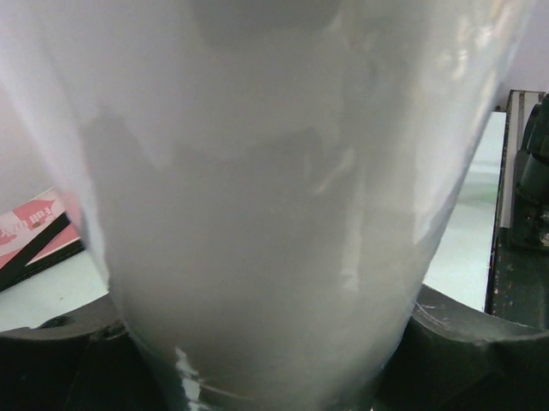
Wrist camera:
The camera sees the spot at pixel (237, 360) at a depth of 6.2 cm.
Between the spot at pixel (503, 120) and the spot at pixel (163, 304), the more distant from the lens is the spot at pixel (503, 120).
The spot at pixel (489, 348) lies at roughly 4.7 cm from the camera.
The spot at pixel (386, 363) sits 8.1 cm from the camera.
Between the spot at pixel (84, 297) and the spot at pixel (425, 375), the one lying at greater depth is the spot at pixel (84, 297).
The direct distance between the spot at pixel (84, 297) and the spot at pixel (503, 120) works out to 69.2 cm.
